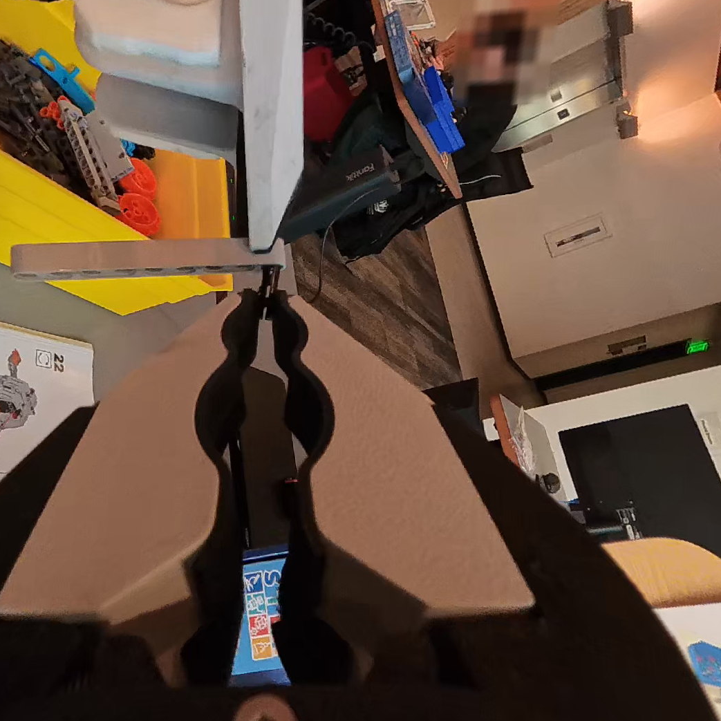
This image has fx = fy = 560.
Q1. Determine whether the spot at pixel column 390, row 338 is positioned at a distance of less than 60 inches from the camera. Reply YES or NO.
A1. NO

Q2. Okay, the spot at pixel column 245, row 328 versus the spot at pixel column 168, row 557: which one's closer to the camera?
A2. Pretty sure it's the spot at pixel column 168, row 557.

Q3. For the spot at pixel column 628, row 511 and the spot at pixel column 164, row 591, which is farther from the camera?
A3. That would be the spot at pixel column 628, row 511.

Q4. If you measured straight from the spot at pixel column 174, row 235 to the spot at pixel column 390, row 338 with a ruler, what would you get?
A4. It comes to 120.0 inches.

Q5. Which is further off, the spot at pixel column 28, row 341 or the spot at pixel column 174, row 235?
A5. The spot at pixel column 174, row 235 is more distant.

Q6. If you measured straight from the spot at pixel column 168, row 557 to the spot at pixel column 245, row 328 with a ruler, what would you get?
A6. Just about 2.4 inches.

